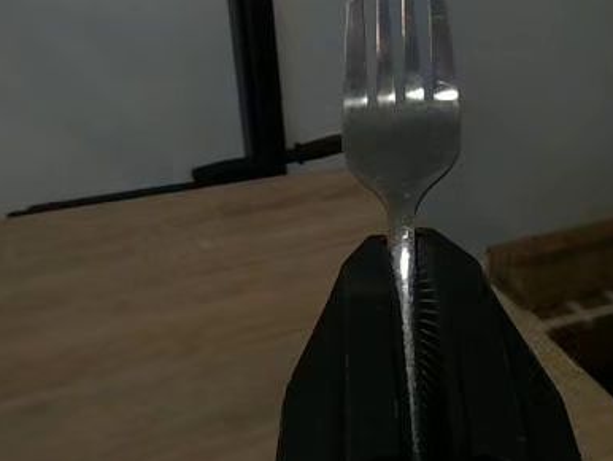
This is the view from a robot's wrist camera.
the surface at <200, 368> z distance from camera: 14 in.
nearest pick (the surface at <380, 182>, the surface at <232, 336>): The surface at <380, 182>.
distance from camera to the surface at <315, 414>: 3 in.
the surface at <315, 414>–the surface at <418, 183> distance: 2 in.
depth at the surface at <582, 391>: 13 in.
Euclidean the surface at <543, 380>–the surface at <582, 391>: 11 in.
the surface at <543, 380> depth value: 3 in.
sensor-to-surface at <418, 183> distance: 4 in.
